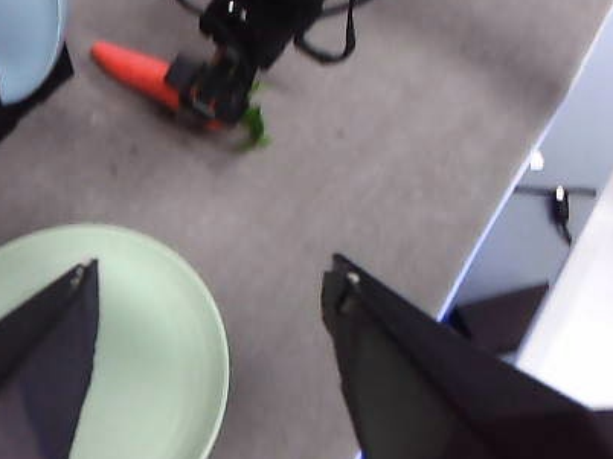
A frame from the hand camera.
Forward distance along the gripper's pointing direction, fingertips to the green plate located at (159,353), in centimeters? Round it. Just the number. 26
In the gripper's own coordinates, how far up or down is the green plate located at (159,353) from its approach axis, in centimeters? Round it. down by 22
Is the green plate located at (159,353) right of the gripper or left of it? left
